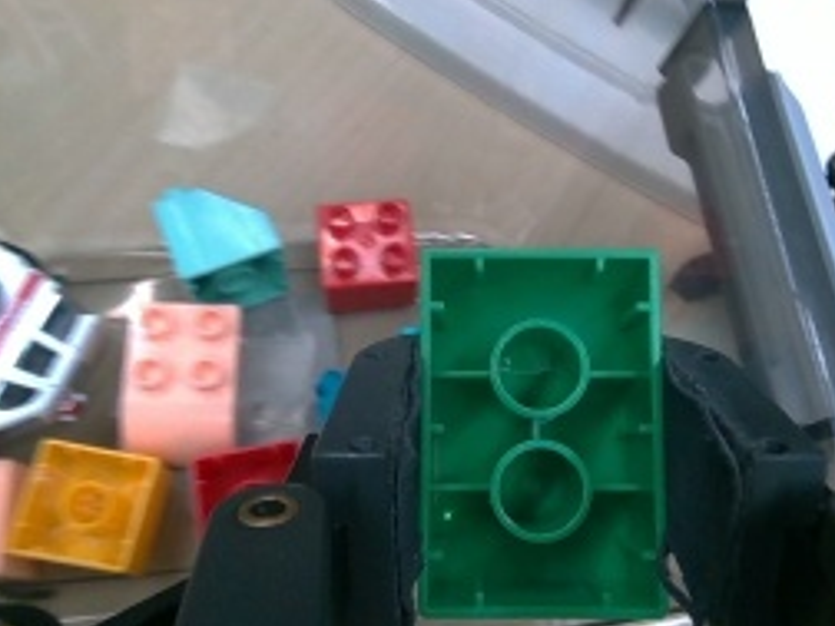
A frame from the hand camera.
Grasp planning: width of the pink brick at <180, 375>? 1.3 in
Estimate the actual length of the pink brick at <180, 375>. 1.9 in
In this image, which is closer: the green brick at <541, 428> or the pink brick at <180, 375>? the green brick
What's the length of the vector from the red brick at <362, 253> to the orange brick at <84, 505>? 4.4 in
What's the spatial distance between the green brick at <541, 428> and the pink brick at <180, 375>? 5.9 in
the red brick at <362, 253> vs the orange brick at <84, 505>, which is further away the red brick
